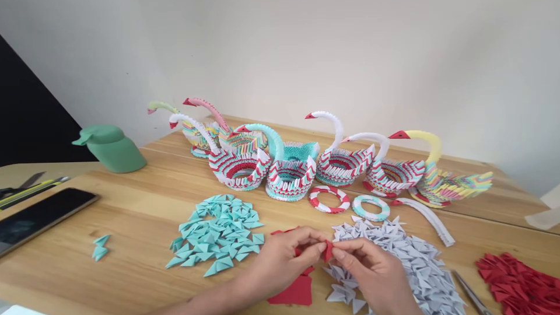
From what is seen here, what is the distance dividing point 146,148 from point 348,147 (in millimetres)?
654

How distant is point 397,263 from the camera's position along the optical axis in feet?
0.68

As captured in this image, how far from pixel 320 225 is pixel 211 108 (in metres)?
0.44

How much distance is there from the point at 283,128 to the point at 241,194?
0.42 meters

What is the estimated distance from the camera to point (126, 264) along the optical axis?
0.941 ft

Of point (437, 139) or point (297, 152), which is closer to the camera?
point (437, 139)

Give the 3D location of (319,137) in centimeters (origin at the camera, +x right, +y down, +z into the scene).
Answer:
(16.8, -11.1, 76.3)

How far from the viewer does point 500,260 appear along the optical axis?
31.3cm

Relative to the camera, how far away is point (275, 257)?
0.690ft

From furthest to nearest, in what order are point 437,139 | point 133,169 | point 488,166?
point 488,166
point 133,169
point 437,139

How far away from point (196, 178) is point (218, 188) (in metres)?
0.07

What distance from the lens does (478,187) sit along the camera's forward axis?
1.281 feet

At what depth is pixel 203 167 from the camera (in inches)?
20.26

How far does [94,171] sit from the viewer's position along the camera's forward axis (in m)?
0.48

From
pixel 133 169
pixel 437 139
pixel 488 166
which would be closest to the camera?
pixel 437 139

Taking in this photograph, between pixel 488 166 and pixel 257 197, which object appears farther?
pixel 488 166

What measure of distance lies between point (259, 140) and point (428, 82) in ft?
1.91

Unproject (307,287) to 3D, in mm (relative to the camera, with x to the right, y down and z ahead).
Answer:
(41, 259, 261)

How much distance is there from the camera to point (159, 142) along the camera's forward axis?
614 millimetres

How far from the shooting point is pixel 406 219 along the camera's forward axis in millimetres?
400

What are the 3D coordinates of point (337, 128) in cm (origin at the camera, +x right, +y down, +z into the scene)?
(12.3, -8.1, 38.3)

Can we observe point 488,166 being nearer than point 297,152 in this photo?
No

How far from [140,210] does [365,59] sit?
0.78m
